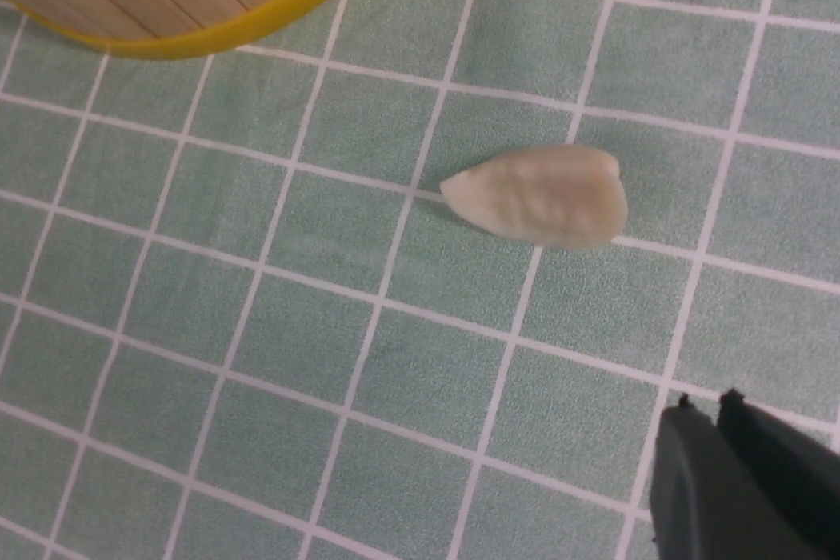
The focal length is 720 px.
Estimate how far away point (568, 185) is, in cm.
21.7
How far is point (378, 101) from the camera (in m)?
0.267
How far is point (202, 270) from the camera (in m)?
0.275
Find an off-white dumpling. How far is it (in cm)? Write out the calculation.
Position in the image: (543, 197)
Edge pixels: (445, 197), (625, 197)
Apparent span = 625 - 445 = 180 px
Real span ≈ 5.8 cm
Depth = focal length · real span / apparent span = 720 · 5.8 / 180 = 23.2 cm
